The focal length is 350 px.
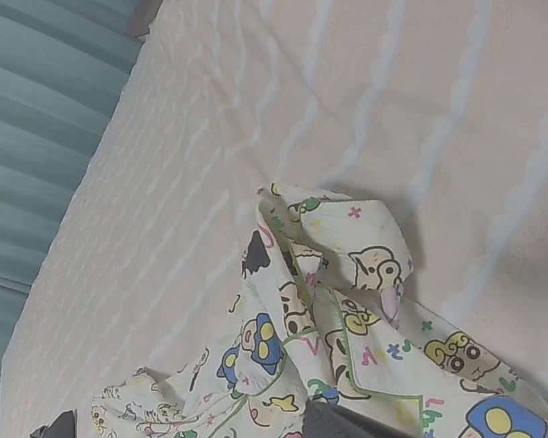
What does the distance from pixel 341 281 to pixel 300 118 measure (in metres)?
0.198

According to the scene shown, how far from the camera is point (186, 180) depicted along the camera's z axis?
0.554 m

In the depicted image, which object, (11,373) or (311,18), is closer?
(311,18)

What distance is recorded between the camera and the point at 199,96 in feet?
1.954

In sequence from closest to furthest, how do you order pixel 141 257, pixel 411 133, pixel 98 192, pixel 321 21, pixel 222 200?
pixel 411 133, pixel 321 21, pixel 222 200, pixel 141 257, pixel 98 192

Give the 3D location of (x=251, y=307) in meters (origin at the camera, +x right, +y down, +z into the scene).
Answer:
(-0.017, 0.075, 0.298)

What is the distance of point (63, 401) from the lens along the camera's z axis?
0.604 metres

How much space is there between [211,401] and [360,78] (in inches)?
13.17

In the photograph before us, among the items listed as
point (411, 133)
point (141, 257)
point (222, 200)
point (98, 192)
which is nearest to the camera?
point (411, 133)

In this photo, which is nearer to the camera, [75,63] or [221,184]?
[221,184]

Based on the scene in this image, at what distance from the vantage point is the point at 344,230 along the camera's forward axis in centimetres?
25.6

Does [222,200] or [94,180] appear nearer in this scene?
[222,200]

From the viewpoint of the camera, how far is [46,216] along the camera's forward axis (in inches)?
55.74

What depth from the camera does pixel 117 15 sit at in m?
1.292

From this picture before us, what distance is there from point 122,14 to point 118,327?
54.27 inches

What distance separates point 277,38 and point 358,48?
0.108 meters

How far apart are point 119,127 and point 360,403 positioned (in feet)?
3.329

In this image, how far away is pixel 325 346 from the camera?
0.231 m

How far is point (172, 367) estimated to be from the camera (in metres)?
0.413

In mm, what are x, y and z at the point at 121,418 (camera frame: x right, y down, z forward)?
(-181, 266, 387)

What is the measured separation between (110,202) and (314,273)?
2.307 feet

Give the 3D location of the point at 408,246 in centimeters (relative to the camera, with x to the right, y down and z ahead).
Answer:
(10.5, 2.0, 28.1)

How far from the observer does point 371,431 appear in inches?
2.96
